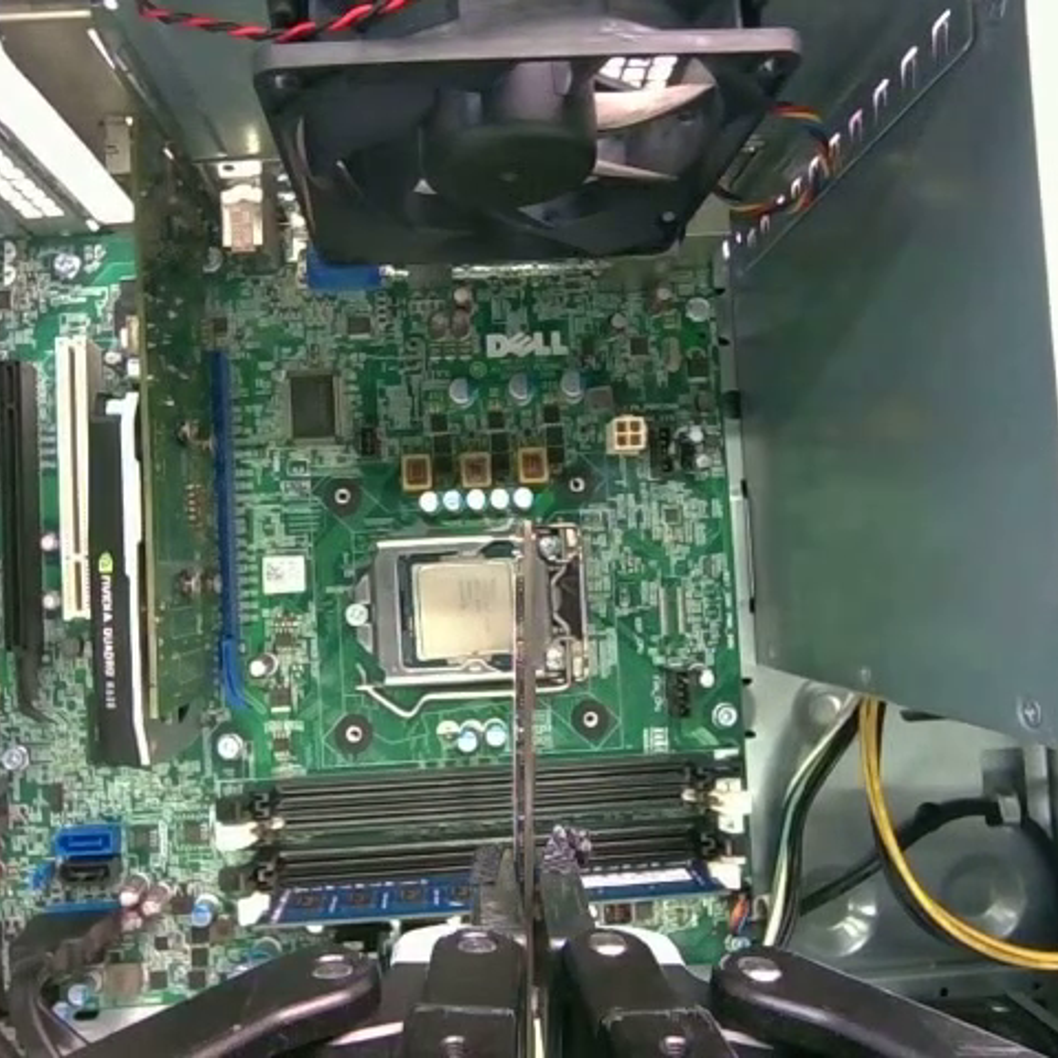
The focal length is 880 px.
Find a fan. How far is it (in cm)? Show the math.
Location: (461, 144)
Edge pixels: (281, 149), (752, 128)
Apparent size = sqrt((752 - 281)**2 + (149 - 128)**2) = 471 px
Real size ~ 9.3 cm
Depth = focal length * real size / apparent size = 880 * 9.3 / 471 = 17.4 cm
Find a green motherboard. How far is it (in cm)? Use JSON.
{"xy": [256, 486], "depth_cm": 27.9}
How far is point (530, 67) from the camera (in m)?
0.166
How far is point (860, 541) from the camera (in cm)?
21.7
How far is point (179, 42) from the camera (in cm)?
18.6
